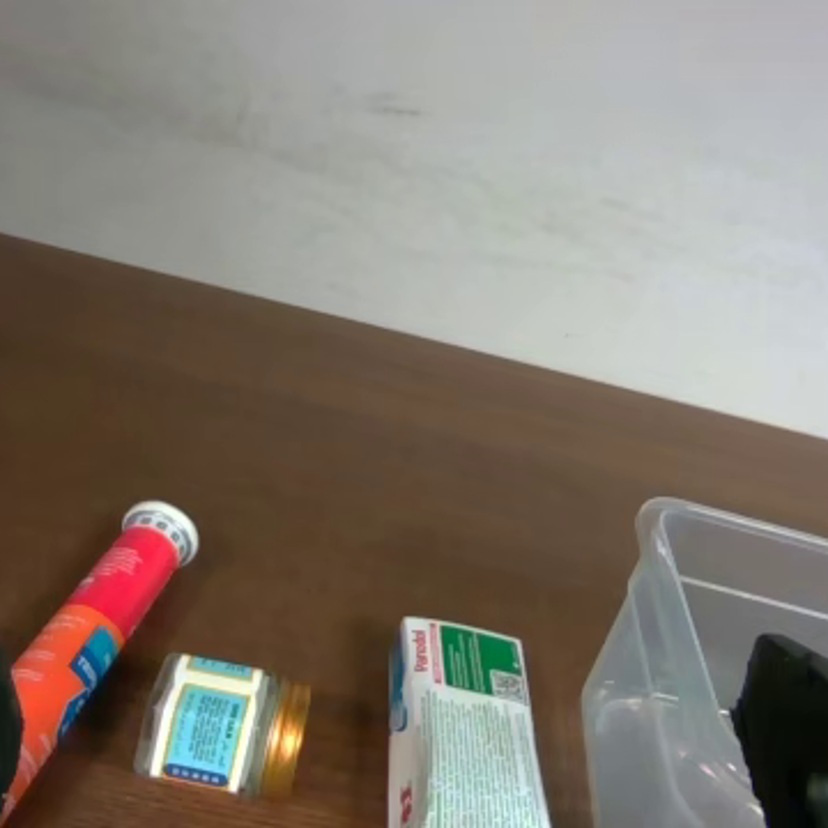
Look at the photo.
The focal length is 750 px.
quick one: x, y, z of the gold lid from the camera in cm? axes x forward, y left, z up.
(25.3, 3.1, -9.6)

